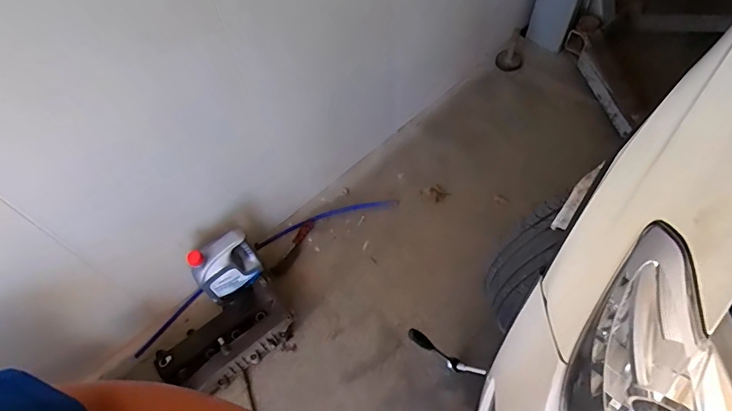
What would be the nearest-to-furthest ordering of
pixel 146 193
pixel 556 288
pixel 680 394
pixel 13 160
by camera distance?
pixel 680 394 → pixel 556 288 → pixel 13 160 → pixel 146 193

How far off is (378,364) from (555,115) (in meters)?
1.665

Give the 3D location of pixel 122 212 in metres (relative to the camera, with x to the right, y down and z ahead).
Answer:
(-0.716, 0.021, 1.258)

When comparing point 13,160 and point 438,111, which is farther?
point 438,111

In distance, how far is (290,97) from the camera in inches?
58.62

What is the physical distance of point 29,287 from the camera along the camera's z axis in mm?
1228

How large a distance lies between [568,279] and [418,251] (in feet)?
3.085

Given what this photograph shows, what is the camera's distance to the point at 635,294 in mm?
503

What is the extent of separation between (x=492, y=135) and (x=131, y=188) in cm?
160.2

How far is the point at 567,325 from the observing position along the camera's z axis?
22.47 inches

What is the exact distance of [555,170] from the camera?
83.34 inches

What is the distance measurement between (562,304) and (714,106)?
0.348m

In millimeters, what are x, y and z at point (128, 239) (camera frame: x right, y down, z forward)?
(-755, 109, 1359)

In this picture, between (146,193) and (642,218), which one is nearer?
(642,218)

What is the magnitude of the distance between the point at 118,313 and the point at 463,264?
3.925 ft

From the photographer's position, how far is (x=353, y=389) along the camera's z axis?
1.350 metres

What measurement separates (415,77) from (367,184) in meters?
0.593

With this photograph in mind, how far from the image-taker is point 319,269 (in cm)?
159.5

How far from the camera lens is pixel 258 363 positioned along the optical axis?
1.408 meters

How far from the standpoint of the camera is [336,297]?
5.016ft

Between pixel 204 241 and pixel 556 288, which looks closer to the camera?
pixel 556 288

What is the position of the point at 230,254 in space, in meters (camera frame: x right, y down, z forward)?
(-0.436, 0.158, 1.373)

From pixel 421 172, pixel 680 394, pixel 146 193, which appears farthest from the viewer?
pixel 421 172
